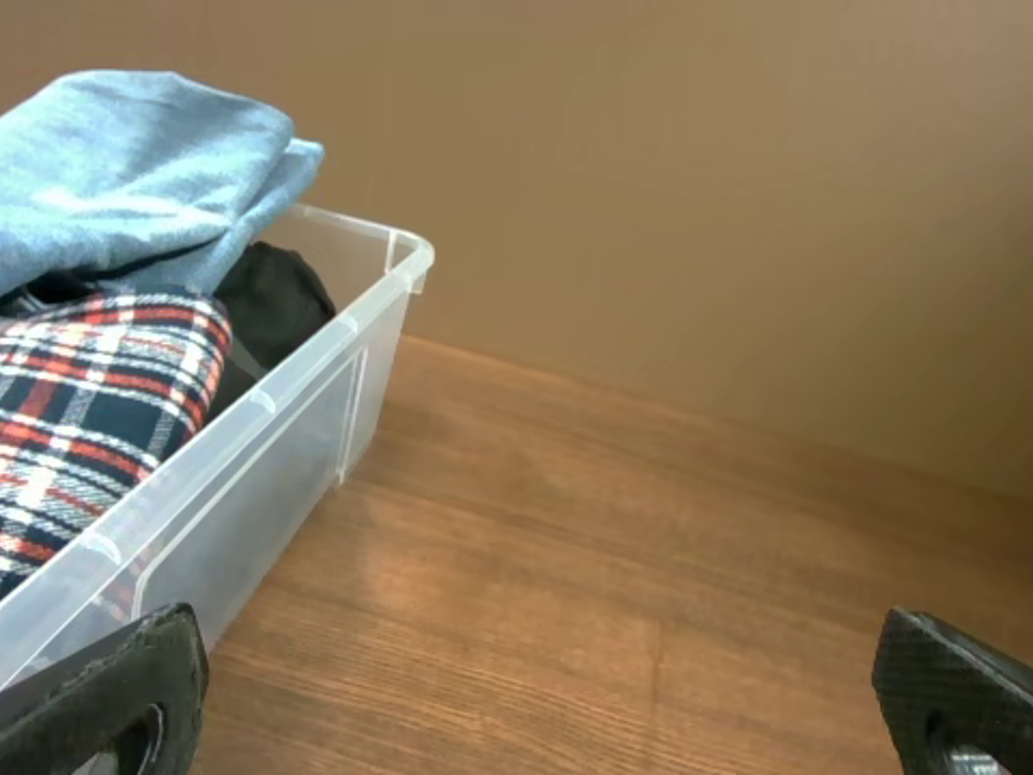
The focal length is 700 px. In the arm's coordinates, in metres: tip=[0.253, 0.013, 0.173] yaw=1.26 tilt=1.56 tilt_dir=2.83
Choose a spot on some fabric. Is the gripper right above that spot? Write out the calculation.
Fabric: pixel (274, 298)
Spot straight below the gripper: below the picture
Gap right in the picture ≈ -0.146 m
Gap up in the picture ≈ 0.304 m
Picture right, in the arm's axes = (cos(yaw), sin(yaw)) = (cos(1.26), sin(1.26)) = (0.306, 0.952)
Picture up, in the arm's axes = (-sin(yaw), cos(yaw)) = (-0.952, 0.306)
Move = gap right · picture right + gap up · picture up = -0.146 · (0.306, 0.952) + 0.304 · (-0.952, 0.306) = (-0.334, -0.046) m
Target = tip + move = (0.253, 0.013) + (-0.334, -0.046) = (-0.081, -0.033) m
Distance to move = √((-0.334)² + (-0.046)²) = 0.337 m
Lined up (within 0.02 m)? 0.337 ≥ 0.02, so no
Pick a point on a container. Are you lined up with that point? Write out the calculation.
Container: pixel (222, 526)
Spot straight below the gripper: below the picture
Gap right in the picture ≈ -0.099 m
Gap up in the picture ≈ 0.132 m
Picture right, in the arm's axes = (cos(yaw), sin(yaw)) = (cos(1.26), sin(1.26)) = (0.306, 0.952)
Picture up, in the arm's axes = (-sin(yaw), cos(yaw)) = (-0.952, 0.306)
Move = gap right · picture right + gap up · picture up = -0.099 · (0.306, 0.952) + 0.132 · (-0.952, 0.306) = (-0.156, -0.054) m
Target = tip + move = (0.253, 0.013) + (-0.156, -0.054) = (0.097, -0.041) m
Distance to move = √((-0.156)² + (-0.054)²) = 0.165 m
Lined up (within 0.02 m)? 0.165 ≥ 0.02, so no
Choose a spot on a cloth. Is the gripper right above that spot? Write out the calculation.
Cloth: pixel (121, 184)
Spot straight below the gripper: below the picture
Gap right in the picture ≈ -0.236 m
Gap up in the picture ≈ 0.314 m
Picture right, in the arm's axes = (cos(yaw), sin(yaw)) = (cos(1.26), sin(1.26)) = (0.306, 0.952)
Picture up, in the arm's axes = (-sin(yaw), cos(yaw)) = (-0.952, 0.306)
Move = gap right · picture right + gap up · picture up = -0.236 · (0.306, 0.952) + 0.314 · (-0.952, 0.306) = (-0.371, -0.129) m
Target = tip + move = (0.253, 0.013) + (-0.371, -0.129) = (-0.118, -0.116) m
Distance to move = √((-0.371)² + (-0.129)²) = 0.393 m
Lined up (within 0.02 m)? 0.393 ≥ 0.02, so no
